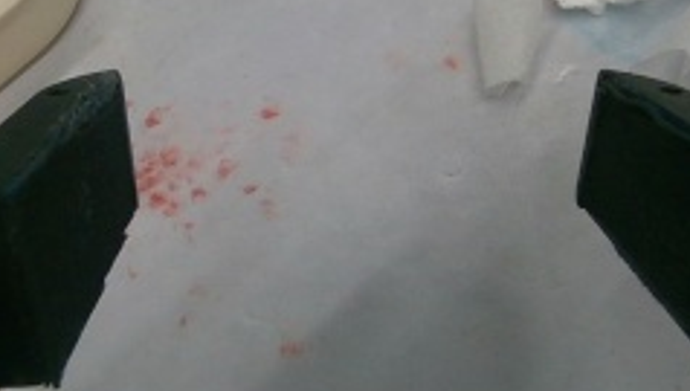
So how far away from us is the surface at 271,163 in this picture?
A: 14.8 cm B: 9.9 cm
A

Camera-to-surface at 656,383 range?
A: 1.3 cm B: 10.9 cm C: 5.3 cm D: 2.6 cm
B

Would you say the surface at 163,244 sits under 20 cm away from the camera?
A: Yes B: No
A

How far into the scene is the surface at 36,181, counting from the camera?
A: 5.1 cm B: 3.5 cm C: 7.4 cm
C

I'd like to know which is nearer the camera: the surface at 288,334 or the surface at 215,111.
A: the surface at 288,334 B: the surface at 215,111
A

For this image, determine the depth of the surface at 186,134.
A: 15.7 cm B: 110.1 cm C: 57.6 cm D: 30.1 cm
A

